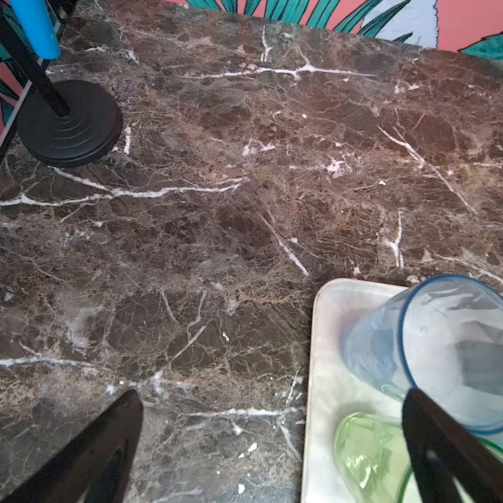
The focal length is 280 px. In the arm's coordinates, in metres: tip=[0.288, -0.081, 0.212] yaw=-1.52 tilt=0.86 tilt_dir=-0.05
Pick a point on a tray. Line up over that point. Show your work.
Tray: at (340, 395)
Spot straight below the gripper: (247, 378)
Offset right in the image ≈ 0.091 m
Offset up in the image ≈ -0.015 m
Image right, in the arm's axes = (cos(yaw), sin(yaw)) = (cos(-1.52), sin(-1.52)) = (0.051, -0.999)
Image up, in the arm's axes = (-sin(yaw), cos(yaw)) = (0.999, 0.051)
Move = offset right × image right + offset up × image up = 0.091 × (0.051, -0.999) + (-0.015) × (0.999, 0.051) = (-0.010, -0.092) m
Goal = tip + move = (0.288, -0.081) + (-0.010, -0.092) = (0.278, -0.173) m
Length of the move = √((-0.010)² + (-0.092)²) = 0.093 m
Lined up before moving (within 0.02 m)? 0.093 ≥ 0.02, so no
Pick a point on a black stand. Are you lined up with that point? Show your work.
Black stand: at (69, 114)
Spot straight below the gripper: (247, 378)
Offset right in the image ≈ -0.217 m
Offset up in the image ≈ 0.267 m
Image right, in the arm's axes = (cos(yaw), sin(yaw)) = (cos(-1.52), sin(-1.52)) = (0.051, -0.999)
Image up, in the arm's axes = (-sin(yaw), cos(yaw)) = (0.999, 0.051)
Move = offset right × image right + offset up × image up = -0.217 × (0.051, -0.999) + 0.267 × (0.999, 0.051) = (0.256, 0.230) m
Goal = tip + move = (0.288, -0.081) + (0.256, 0.230) = (0.544, 0.149) m
Length of the move = √(0.256² + 0.230²) = 0.344 m
Lined up (within 0.02 m)? 0.344 ≥ 0.02, so no
